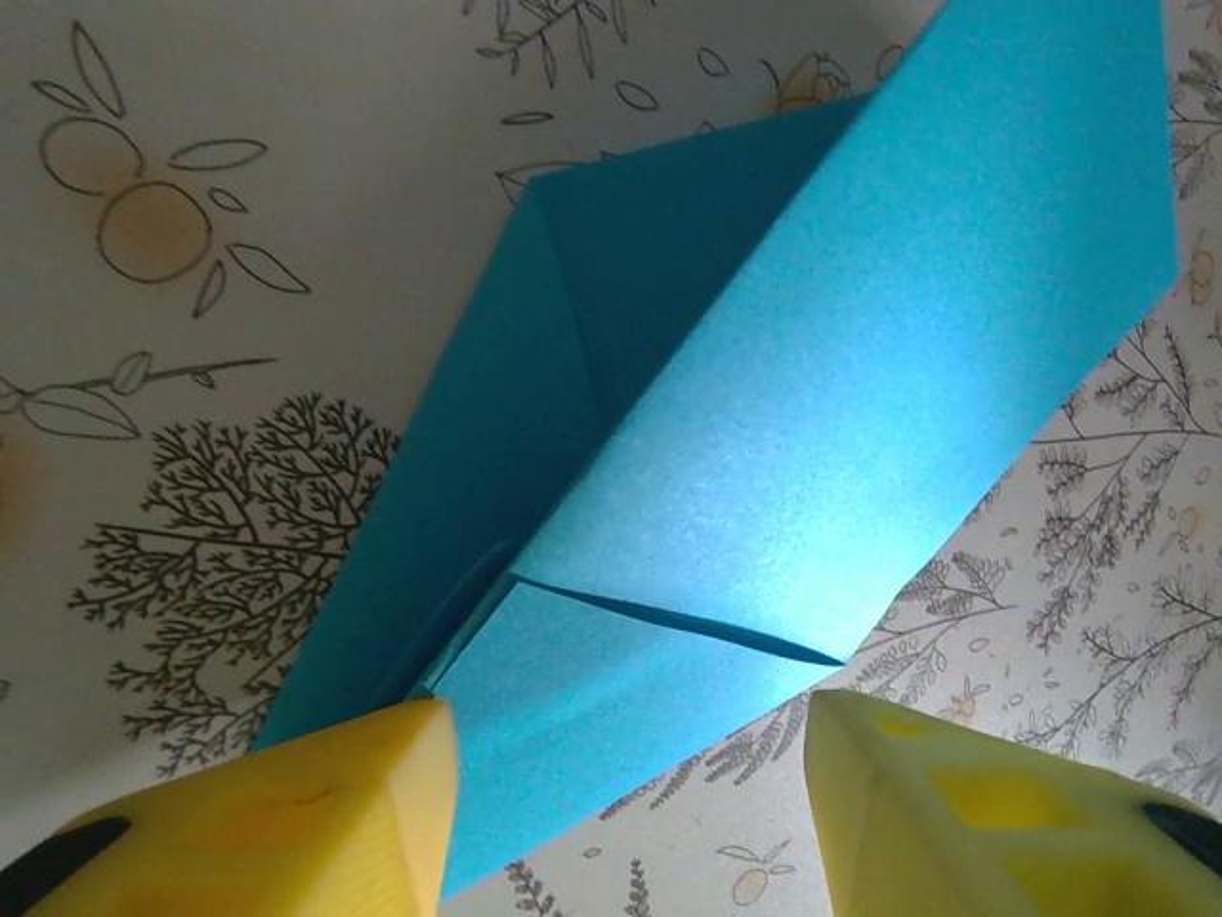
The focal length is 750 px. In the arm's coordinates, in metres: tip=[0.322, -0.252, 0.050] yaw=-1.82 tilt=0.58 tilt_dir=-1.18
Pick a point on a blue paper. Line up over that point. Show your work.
Blue paper: pixel (791, 333)
Spot straight below the gripper: (582, 688)
Error right in the image: about 0.025 m
Error up in the image: about 0.050 m
Image right, in the arm's axes = (cos(yaw), sin(yaw)) = (cos(-1.82), sin(-1.82)) = (-0.247, -0.969)
Image up, in the arm's axes = (-sin(yaw), cos(yaw)) = (0.969, -0.247)
Move = error right * image right + error up * image up = 0.025 * (-0.247, -0.969) + 0.050 * (0.969, -0.247) = (0.042, -0.037) m
Target = tip + move = (0.322, -0.252) + (0.042, -0.037) = (0.364, -0.289) m
Distance to move = sqrt(0.042^2 + (-0.037)^2) = 0.056 m
Lined up before the move (within 0.02 m)? 0.056 >= 0.02, so no
